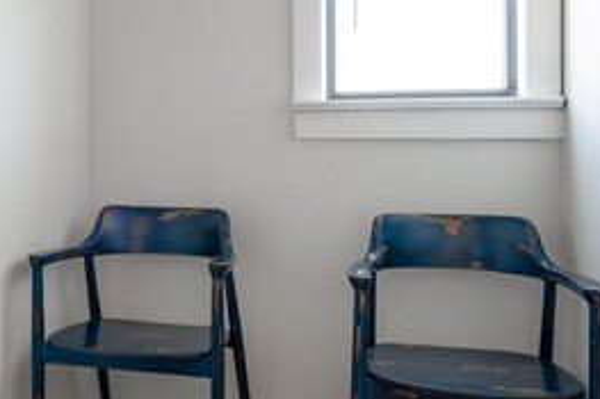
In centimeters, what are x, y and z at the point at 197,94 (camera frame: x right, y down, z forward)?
(-37, -37, 232)

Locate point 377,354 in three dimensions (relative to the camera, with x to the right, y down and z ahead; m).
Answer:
(0.19, 0.42, 1.92)

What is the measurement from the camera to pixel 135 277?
237 centimetres

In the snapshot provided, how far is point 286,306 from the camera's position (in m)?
2.32

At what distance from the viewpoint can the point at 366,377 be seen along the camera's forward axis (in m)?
1.76

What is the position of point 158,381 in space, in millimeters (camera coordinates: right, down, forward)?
(-521, 657, 2373)

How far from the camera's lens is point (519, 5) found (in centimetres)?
226

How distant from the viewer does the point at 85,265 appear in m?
2.21

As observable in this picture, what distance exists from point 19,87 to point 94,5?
581 millimetres

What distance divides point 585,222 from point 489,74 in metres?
0.59

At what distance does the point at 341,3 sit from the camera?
2.34 meters

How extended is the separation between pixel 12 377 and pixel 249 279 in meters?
0.85

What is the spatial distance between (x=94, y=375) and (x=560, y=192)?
169cm

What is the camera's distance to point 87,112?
7.75 ft

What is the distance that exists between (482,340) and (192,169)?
3.57 feet

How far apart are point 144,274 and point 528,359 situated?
124 cm

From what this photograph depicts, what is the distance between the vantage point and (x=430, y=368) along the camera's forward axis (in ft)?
6.00

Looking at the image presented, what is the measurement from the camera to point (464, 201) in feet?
7.37
